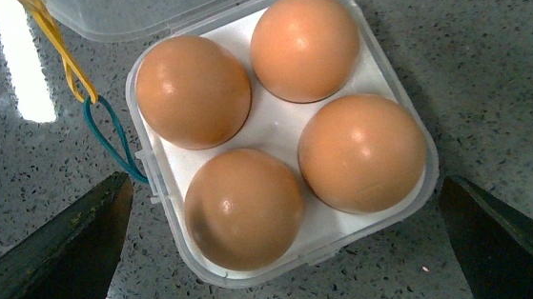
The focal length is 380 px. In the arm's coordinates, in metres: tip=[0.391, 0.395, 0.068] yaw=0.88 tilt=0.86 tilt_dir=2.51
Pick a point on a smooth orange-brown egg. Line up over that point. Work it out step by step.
Smooth orange-brown egg: at (243, 208)
Going straight down, the gripper lands at: (277, 192)
Offset right in the image ~ -0.010 m
Offset up in the image ~ -0.005 m
Image right, in the arm's axes = (cos(yaw), sin(yaw)) = (cos(0.88), sin(0.88)) = (0.637, 0.771)
Image up, in the arm's axes = (-sin(yaw), cos(yaw)) = (-0.771, 0.637)
Move = offset right * image right + offset up * image up = -0.010 * (0.637, 0.771) + (-0.005) * (-0.771, 0.637) = (-0.003, -0.011) m
Target = tip + move = (0.391, 0.395) + (-0.003, -0.011) = (0.388, 0.384) m
Length of the move = sqrt((-0.003)**2 + (-0.011)**2) = 0.011 m
Lined up already (within 0.02 m)? 0.011 < 0.02, so yes
